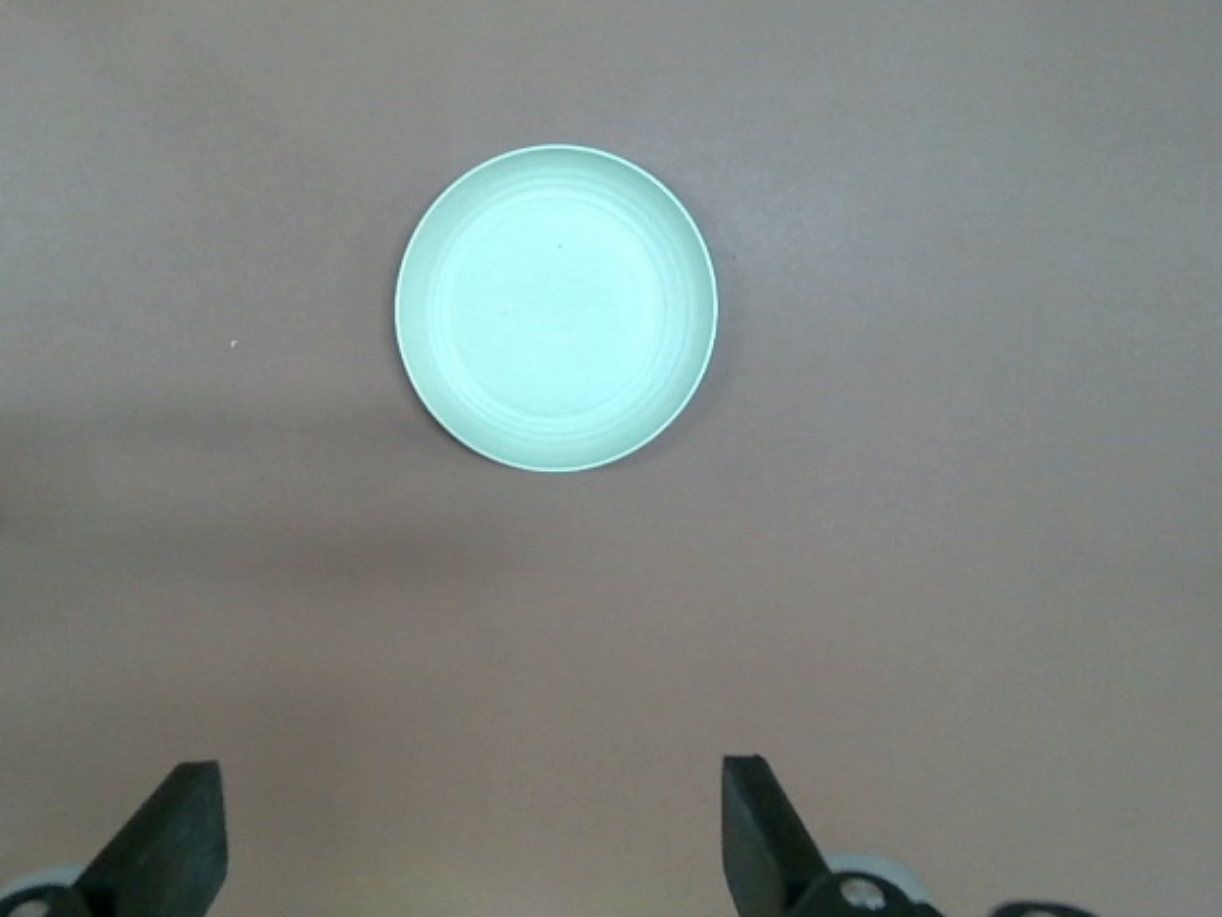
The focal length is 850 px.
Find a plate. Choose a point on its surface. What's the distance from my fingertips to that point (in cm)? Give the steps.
Where the fingertips would meet: at (473, 773), depth: about 16.4 cm
Plate: at (555, 278), depth: about 60.1 cm
Ahead = object depth - fingertip depth = 60.1 - 16.4 = 43.7 cm
Right of the fingertips: about 2.9 cm
Down from the fingertips: about -19.3 cm
Straight-line distance = sqrt(ahead^2 + right^2 + down^2) = sqrt(43.7^2 + 2.9^2 + (-19.3)^2) = 47.9 cm
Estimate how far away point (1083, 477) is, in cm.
61.7
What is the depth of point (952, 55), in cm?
56.7
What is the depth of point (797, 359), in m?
0.61
